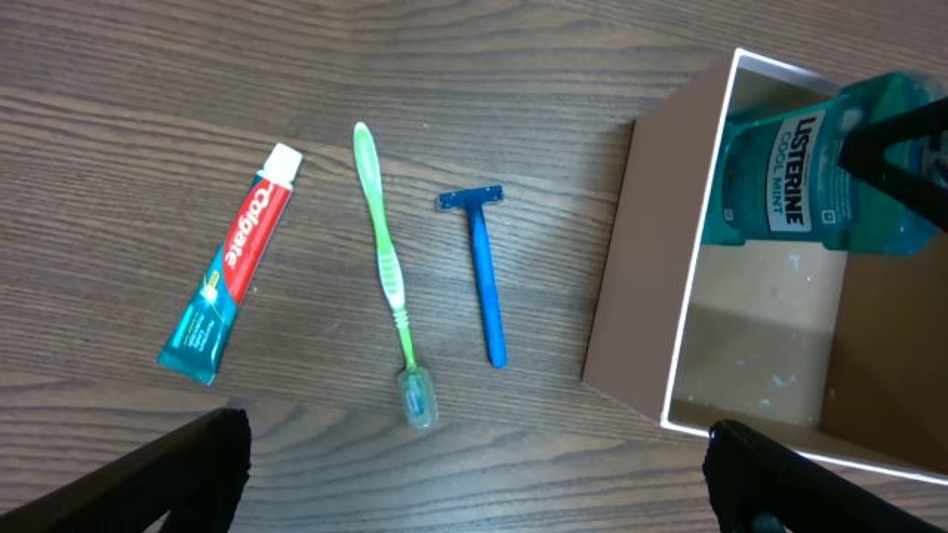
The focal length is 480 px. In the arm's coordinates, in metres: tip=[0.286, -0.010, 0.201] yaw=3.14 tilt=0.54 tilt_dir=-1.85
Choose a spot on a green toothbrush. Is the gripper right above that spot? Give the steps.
Green toothbrush: at (416, 385)
Going straight down, the gripper lands at: (420, 340)
Error right in the picture ≈ -0.003 m
Error up in the picture ≈ -0.024 m
Picture right, in the arm's axes = (cos(yaw), sin(yaw)) = (cos(3.14), sin(3.14)) = (-1.000, 0.002)
Picture up, in the arm's axes = (-sin(yaw), cos(yaw)) = (-0.002, -1.000)
Move = error right * picture right + error up * picture up = -0.003 * (-1.000, 0.002) + (-0.024) * (-0.002, -1.000) = (0.003, 0.024) m
Goal = tip + move = (0.286, -0.010) + (0.003, 0.024) = (0.289, 0.014) m
Distance to move = sqrt(0.003^2 + 0.024^2) = 0.024 m
Lined up (within 0.02 m)? 0.024 >= 0.02, so no
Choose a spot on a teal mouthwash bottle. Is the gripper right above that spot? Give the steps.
Teal mouthwash bottle: at (788, 197)
Going straight down, the gripper lands at: (420, 340)
Error right in the picture ≈ 0.160 m
Error up in the picture ≈ 0.074 m
Picture right, in the arm's axes = (cos(yaw), sin(yaw)) = (cos(3.14), sin(3.14)) = (-1.000, 0.002)
Picture up, in the arm's axes = (-sin(yaw), cos(yaw)) = (-0.002, -1.000)
Move = error right * picture right + error up * picture up = 0.160 * (-1.000, 0.002) + 0.074 * (-0.002, -1.000) = (-0.160, -0.074) m
Goal = tip + move = (0.286, -0.010) + (-0.160, -0.074) = (0.126, -0.084) m
Distance to move = sqrt((-0.160)^2 + (-0.074)^2) = 0.176 m
Lined up (within 0.02 m)? 0.176 >= 0.02, so no
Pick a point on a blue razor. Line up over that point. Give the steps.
Blue razor: at (471, 199)
Going straight down, the gripper lands at: (420, 340)
Error right in the picture ≈ 0.030 m
Error up in the picture ≈ 0.088 m
Picture right, in the arm's axes = (cos(yaw), sin(yaw)) = (cos(3.14), sin(3.14)) = (-1.000, 0.002)
Picture up, in the arm's axes = (-sin(yaw), cos(yaw)) = (-0.002, -1.000)
Move = error right * picture right + error up * picture up = 0.030 * (-1.000, 0.002) + 0.088 * (-0.002, -1.000) = (-0.030, -0.088) m
Goal = tip + move = (0.286, -0.010) + (-0.030, -0.088) = (0.256, -0.098) m
Distance to move = sqrt((-0.030)^2 + (-0.088)^2) = 0.093 m
Already lined up (within 0.02 m)? 0.093 >= 0.02, so no
